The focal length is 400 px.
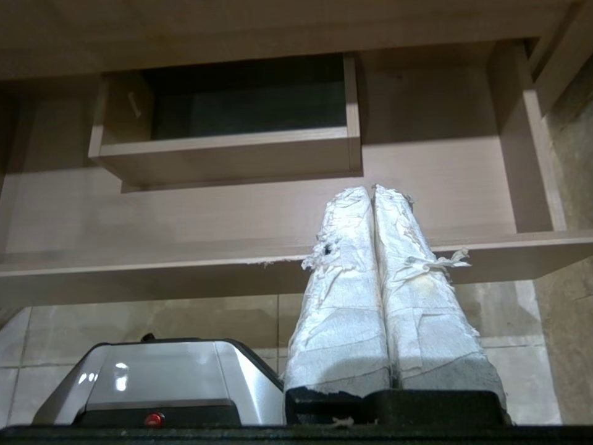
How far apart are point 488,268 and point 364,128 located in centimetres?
32.2

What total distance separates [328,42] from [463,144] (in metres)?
0.29

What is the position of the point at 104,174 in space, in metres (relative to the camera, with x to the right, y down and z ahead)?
(-0.331, -0.083, 0.721)

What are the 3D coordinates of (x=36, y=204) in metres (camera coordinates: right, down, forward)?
(-0.443, -0.031, 0.724)

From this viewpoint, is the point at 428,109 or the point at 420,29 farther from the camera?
the point at 428,109

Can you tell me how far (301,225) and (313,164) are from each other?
100mm

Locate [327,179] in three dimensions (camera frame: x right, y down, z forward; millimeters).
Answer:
(52, -71, 662)

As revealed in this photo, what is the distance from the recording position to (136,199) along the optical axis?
0.70 metres

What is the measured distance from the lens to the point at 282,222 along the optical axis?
0.65 m

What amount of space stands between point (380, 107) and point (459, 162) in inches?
6.67

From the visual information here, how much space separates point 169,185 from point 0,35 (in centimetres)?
28.3

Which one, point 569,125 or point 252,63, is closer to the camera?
point 569,125

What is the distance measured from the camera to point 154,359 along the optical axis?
2.049 ft

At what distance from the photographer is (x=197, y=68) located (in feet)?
2.59

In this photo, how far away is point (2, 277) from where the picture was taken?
1.687 ft

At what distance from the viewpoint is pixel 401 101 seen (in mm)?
687

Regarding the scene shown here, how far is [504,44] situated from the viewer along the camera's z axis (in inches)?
23.36

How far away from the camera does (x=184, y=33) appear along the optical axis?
513mm

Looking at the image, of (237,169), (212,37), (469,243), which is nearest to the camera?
(469,243)

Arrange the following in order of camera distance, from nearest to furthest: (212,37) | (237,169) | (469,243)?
(469,243), (212,37), (237,169)

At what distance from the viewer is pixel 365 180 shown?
2.152 ft

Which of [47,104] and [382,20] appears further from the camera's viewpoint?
[47,104]

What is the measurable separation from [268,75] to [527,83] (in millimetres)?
445
